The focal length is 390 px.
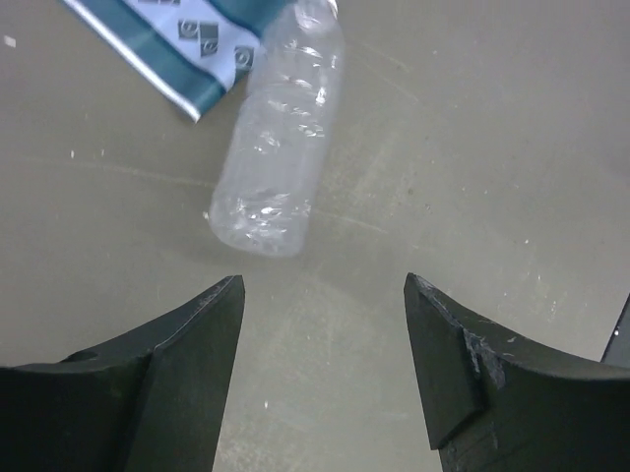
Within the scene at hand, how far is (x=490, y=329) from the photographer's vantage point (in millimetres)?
87

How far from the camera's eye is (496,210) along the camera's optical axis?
361mm

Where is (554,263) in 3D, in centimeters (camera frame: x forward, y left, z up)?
(37.4, -23.0, -2.6)

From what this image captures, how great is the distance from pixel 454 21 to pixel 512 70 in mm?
74

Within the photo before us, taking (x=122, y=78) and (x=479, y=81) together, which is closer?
(x=122, y=78)

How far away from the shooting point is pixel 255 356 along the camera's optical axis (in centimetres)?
31.1

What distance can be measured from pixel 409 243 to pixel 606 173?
232mm

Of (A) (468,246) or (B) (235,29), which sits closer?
(B) (235,29)

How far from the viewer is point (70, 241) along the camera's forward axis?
11.18 inches

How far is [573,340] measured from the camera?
0.377m

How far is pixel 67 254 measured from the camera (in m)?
0.283

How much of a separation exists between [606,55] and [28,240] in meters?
0.555

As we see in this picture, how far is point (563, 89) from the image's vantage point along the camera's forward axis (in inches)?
14.97

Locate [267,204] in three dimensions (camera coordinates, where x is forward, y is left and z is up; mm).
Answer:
(315, 43, 27)

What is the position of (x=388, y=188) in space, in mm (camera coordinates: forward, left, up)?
(338, -60, 42)

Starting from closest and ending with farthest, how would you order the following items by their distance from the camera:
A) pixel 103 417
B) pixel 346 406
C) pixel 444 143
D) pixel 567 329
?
pixel 103 417 → pixel 346 406 → pixel 444 143 → pixel 567 329

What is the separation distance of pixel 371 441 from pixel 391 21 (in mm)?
371

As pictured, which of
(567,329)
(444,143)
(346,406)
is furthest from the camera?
(567,329)

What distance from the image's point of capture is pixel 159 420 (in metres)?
0.072

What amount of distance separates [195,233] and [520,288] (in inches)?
11.84

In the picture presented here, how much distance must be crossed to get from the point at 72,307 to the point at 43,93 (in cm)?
16.0

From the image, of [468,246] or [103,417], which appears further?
[468,246]

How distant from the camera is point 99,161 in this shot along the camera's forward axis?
289 mm
